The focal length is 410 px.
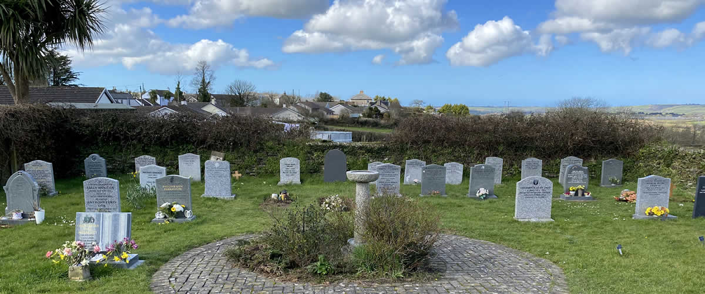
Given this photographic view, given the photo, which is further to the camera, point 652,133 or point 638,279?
point 652,133

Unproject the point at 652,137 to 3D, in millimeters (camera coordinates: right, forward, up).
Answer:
(11069, 15078, 336)

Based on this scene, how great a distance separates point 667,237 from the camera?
294 inches

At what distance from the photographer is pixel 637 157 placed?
48.8 feet

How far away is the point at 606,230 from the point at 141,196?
34.4ft

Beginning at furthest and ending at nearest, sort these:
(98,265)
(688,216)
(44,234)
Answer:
(688,216) → (44,234) → (98,265)

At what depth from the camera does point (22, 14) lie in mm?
11539

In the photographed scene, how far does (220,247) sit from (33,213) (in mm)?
4685

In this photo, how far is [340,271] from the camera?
549 centimetres

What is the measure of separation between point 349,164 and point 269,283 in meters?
9.97

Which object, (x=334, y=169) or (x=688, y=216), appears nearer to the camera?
(x=688, y=216)

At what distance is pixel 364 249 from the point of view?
5594mm

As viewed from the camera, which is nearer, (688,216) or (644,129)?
(688,216)

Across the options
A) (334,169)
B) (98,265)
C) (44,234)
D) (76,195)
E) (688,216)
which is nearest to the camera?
(98,265)

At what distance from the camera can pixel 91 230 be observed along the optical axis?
5.76 m

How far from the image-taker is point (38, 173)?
1123 centimetres

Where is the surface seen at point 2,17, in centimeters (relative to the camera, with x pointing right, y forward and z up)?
(-949, 1106, 349)

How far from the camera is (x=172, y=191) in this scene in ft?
28.5

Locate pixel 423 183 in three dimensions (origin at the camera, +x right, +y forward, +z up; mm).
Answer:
(2046, 11711, -1036)

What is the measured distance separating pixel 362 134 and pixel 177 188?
2345 cm

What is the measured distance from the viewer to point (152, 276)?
17.9ft

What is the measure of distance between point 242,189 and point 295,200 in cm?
259

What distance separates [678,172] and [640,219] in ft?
21.7
